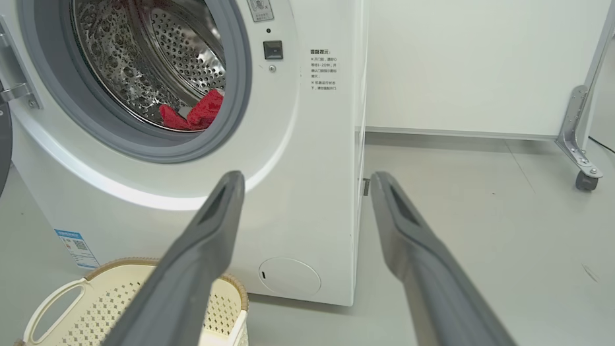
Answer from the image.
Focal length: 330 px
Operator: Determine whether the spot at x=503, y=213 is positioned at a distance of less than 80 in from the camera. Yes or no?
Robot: Yes
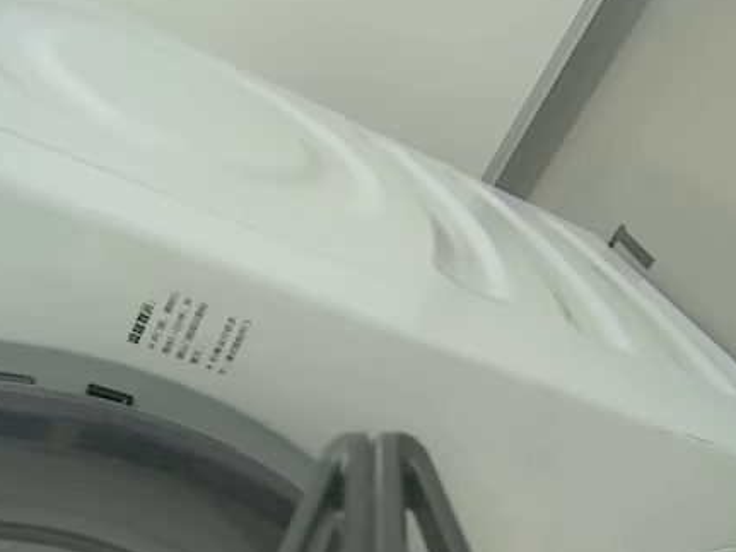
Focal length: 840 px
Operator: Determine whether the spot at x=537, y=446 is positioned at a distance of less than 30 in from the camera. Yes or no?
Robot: Yes
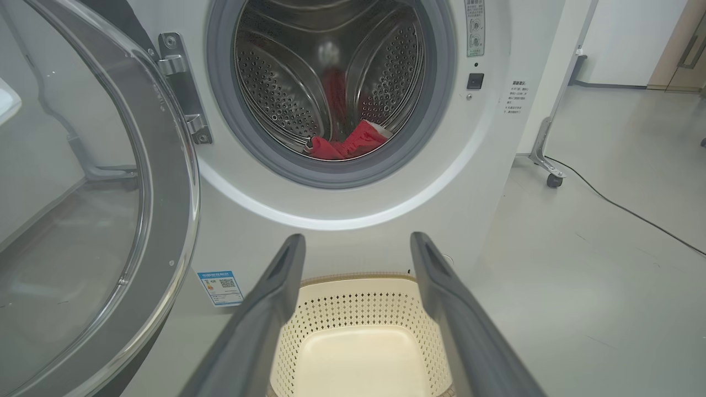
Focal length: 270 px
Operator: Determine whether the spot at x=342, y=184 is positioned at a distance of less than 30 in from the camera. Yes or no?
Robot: Yes
